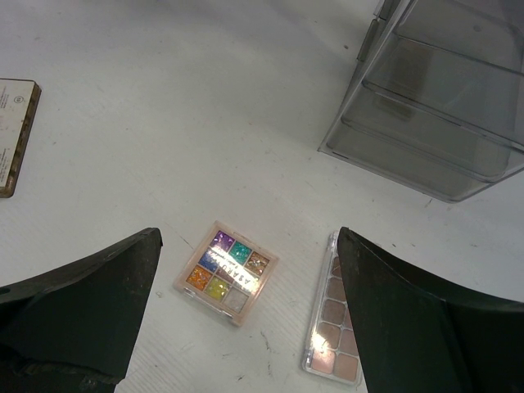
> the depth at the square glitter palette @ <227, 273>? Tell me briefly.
Roughly 11.6 inches.
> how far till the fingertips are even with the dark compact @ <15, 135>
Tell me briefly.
6.4 inches ahead.
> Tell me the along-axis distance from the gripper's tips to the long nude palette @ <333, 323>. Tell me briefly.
Roughly 0.6 inches.
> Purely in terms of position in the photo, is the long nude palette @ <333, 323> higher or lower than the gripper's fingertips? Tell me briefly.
The long nude palette @ <333, 323> is lower in the photo.
